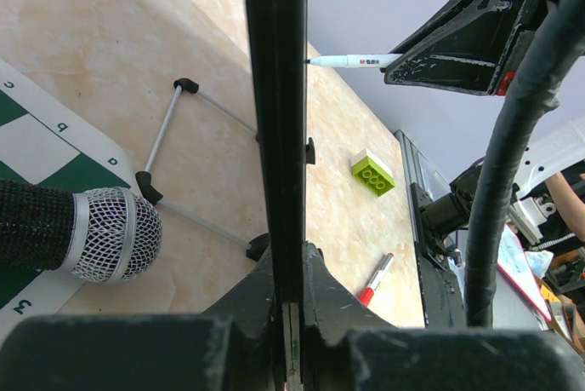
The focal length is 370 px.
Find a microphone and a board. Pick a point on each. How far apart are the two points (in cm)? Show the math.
Microphone: pixel (3, 223), depth ≈ 15.1 cm
Board: pixel (14, 138), depth ≈ 20.9 cm
Gap across the image ≈ 6.1 cm
Depth gap = 20.9 − 15.1 = 5.8 cm
Straight-line distance = √(gap across the image² + depth gap²) = √(6.1² + 5.8²) = 8.4 cm
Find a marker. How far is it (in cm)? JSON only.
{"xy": [366, 63], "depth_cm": 28.7}
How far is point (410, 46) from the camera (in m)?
0.280
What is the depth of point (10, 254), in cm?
15.6
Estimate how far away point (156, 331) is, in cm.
3.3
